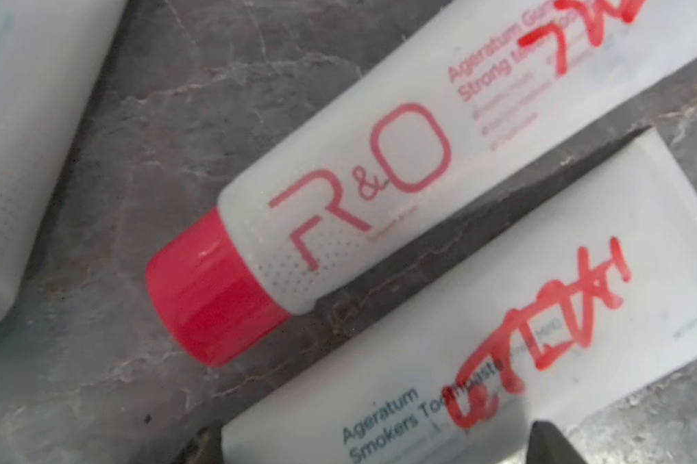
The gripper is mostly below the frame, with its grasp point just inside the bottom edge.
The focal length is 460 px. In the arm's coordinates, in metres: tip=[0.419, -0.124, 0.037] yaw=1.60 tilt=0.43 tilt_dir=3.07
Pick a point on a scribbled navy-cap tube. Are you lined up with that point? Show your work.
Scribbled navy-cap tube: pixel (560, 300)
Where the gripper would land: (367, 457)
Offset right in the picture ≈ 0.045 m
Offset up in the picture ≈ 0.029 m
Picture right, in the arm's axes = (cos(yaw), sin(yaw)) = (cos(1.60), sin(1.60)) = (-0.029, 1.000)
Picture up, in the arm's axes = (-sin(yaw), cos(yaw)) = (-1.000, -0.029)
Move = offset right * picture right + offset up * picture up = 0.045 * (-0.029, 1.000) + 0.029 * (-1.000, -0.029) = (-0.030, 0.044) m
Target = tip + move = (0.419, -0.124) + (-0.030, 0.044) = (0.389, -0.080) m
Length of the move = sqrt((-0.030)^2 + 0.044^2) = 0.053 m
Lined up (within 0.02 m)? 0.053 >= 0.02, so no
